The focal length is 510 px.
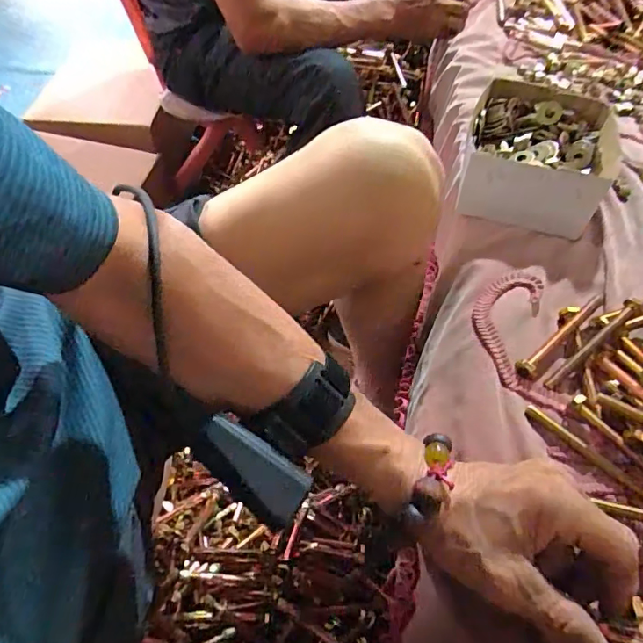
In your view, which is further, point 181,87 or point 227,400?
point 181,87

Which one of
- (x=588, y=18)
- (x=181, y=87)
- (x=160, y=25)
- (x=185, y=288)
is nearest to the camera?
(x=185, y=288)

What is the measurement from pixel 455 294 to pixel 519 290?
57mm

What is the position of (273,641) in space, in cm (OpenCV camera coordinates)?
(-5.3, 35.2, 55.9)

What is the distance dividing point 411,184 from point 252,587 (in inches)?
18.89

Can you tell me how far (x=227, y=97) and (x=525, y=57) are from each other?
1.775ft

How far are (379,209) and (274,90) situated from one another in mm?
660

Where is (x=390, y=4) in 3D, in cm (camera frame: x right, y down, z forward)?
(11.3, -52.1, 83.6)

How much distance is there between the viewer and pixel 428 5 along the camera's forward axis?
0.85 meters

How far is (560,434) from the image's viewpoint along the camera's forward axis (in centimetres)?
37.1

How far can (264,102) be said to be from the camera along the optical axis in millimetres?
975

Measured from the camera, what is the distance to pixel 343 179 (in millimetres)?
374

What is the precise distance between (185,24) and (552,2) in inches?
25.19

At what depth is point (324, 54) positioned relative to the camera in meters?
0.81

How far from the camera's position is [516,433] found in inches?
14.85

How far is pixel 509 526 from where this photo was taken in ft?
0.93

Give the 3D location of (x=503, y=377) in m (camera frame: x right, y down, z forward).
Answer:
(0.144, 0.044, 0.401)

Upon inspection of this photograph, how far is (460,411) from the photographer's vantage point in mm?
393

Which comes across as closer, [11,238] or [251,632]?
[11,238]

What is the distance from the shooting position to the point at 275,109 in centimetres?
99.2

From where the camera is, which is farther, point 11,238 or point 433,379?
point 433,379

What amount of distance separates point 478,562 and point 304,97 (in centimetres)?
86.5

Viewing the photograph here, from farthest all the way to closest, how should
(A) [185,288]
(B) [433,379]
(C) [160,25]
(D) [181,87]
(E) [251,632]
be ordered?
1. (D) [181,87]
2. (C) [160,25]
3. (E) [251,632]
4. (B) [433,379]
5. (A) [185,288]
